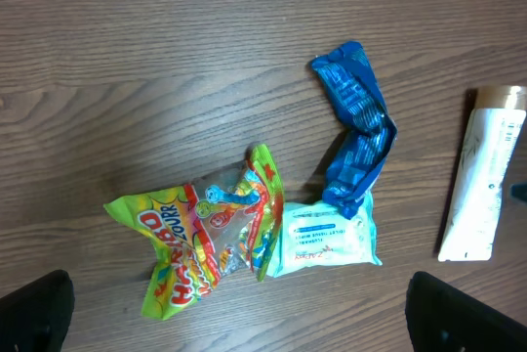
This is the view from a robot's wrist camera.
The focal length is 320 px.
> Find: distance between gripper tips and the blue wrapper at 344,68. Answer in a sentence.
The fingertips are 28 cm from the blue wrapper at 344,68.
> Tell me whether the white tube at 498,115 is left or right of the end effector. Answer in a sentence.
The answer is right.
> fingers to the packet at 324,240 how far
Answer in a sentence.
Distance is 26 cm.
> What is the remaining forward travel for the fingers to reach the white tube at 498,115? Tell me briefly.
About 27 cm, forward only.
